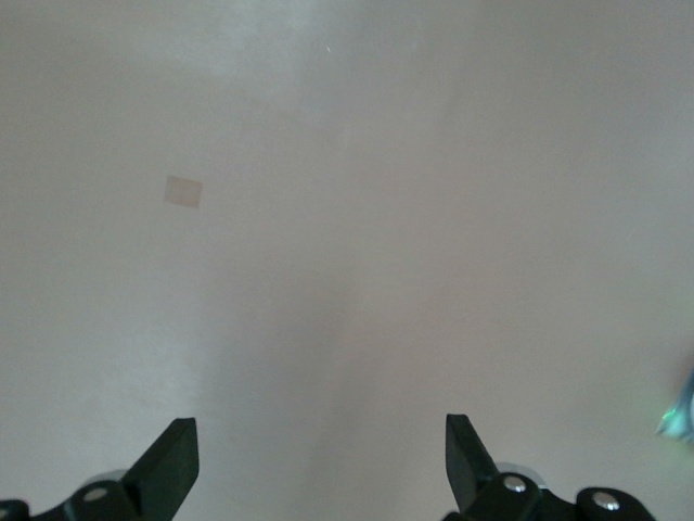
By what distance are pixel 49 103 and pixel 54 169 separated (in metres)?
0.052

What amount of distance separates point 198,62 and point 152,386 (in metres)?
0.296

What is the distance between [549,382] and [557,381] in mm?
11

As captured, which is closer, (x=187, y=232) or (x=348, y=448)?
(x=187, y=232)

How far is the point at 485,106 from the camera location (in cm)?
40.1

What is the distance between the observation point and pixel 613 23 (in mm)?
407

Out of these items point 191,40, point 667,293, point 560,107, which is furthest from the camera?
point 667,293

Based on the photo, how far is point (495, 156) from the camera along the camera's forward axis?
41.4cm

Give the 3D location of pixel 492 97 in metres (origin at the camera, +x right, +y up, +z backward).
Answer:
(0.136, 0.161, -0.400)

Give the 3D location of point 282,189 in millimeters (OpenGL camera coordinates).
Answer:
(-62, 69, -382)

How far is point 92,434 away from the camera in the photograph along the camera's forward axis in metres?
0.396

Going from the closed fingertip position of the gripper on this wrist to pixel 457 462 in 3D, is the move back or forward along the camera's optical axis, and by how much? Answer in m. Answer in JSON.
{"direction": "back", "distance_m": 0.033}

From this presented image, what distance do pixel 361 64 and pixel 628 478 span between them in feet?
1.967

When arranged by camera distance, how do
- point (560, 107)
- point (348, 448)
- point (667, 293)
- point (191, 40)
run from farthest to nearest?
point (667, 293) → point (348, 448) → point (560, 107) → point (191, 40)

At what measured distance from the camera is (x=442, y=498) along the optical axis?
0.492 metres

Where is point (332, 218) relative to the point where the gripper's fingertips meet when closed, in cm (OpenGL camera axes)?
(-0.7, 10.6, -23.2)

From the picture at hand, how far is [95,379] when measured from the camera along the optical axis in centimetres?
38.6

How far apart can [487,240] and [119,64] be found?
367mm

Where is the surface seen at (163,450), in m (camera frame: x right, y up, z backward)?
(-0.056, -0.056, -0.125)

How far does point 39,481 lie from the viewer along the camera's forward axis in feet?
1.298

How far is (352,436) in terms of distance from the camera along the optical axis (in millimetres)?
451

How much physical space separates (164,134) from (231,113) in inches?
2.32

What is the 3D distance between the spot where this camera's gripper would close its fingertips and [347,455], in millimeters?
324

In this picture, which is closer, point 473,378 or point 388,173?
point 388,173

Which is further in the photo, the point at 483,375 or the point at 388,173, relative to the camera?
the point at 483,375

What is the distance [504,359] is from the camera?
18.37 inches

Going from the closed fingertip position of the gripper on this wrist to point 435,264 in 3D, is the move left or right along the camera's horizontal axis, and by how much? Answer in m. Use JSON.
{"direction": "right", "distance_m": 0.097}
